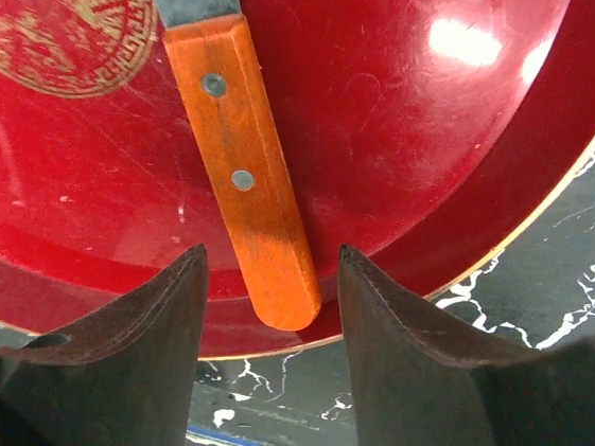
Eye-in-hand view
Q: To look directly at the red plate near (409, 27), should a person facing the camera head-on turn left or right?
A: left
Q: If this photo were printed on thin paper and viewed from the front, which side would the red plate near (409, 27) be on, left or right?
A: right
